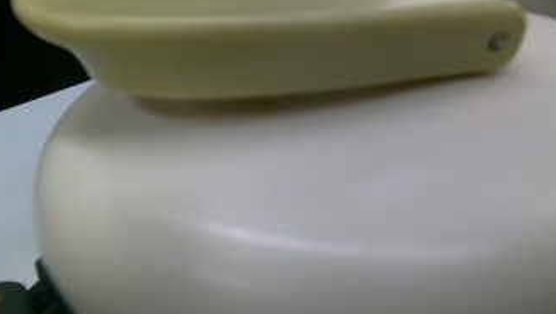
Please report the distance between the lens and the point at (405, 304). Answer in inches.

Its depth is about 1.6 in.

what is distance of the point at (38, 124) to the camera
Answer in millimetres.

Roughly 326 mm from the viewpoint.

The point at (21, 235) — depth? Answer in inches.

Its depth is about 8.3 in.

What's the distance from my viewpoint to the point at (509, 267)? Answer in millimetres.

Close to 42 mm.

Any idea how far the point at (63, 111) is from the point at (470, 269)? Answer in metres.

~0.372 m

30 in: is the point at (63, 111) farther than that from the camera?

No.

